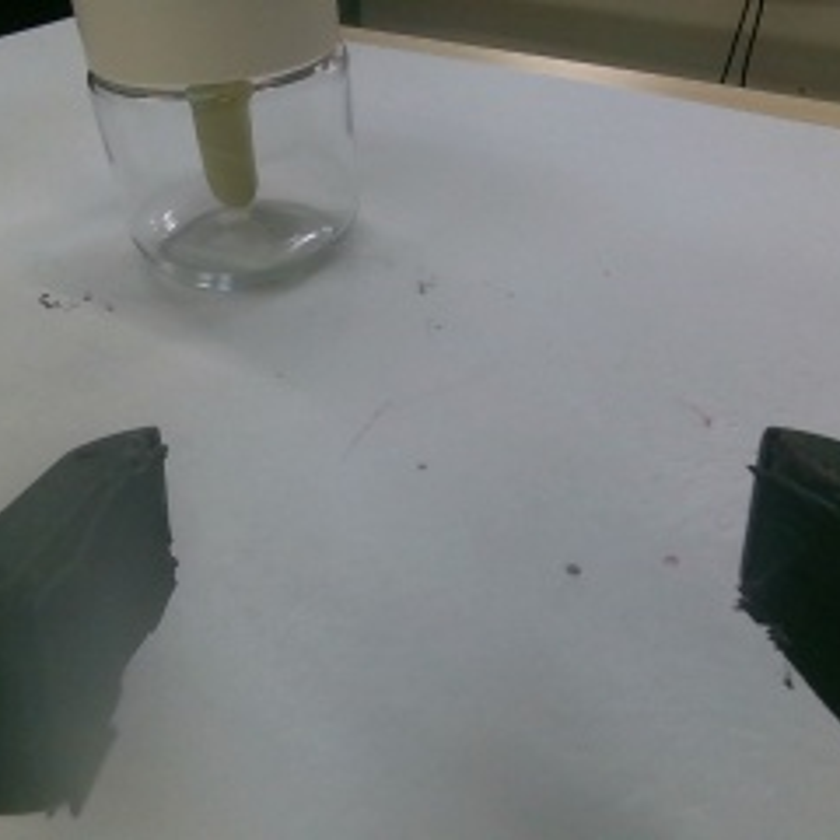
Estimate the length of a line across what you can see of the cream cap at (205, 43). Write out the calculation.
True span: about 7.2 cm
Endpoints: (85, 43), (334, 43)
Span in pixels = 334 - 85 = 249 px
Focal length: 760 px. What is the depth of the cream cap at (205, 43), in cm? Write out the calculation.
Distance = focal length * true span / span in pixels = 760 * 7.2 / 249 = 22.0 cm
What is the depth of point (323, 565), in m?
0.171
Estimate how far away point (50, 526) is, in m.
0.073
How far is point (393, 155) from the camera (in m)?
0.346
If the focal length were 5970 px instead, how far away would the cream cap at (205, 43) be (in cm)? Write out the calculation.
Distance = focal length * true span / span in pixels = 5970 * 7.2 / 249 = 172.6 cm
